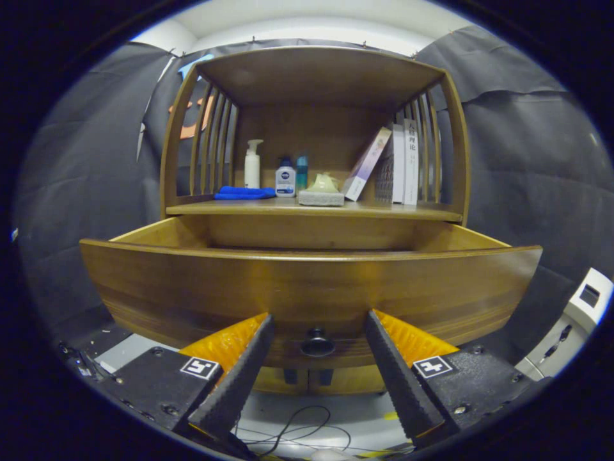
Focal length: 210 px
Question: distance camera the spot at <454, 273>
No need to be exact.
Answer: about 13 cm

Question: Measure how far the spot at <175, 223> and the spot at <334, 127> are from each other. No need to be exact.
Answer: about 55 cm

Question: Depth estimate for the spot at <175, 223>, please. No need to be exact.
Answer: about 31 cm

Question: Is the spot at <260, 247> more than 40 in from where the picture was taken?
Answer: no

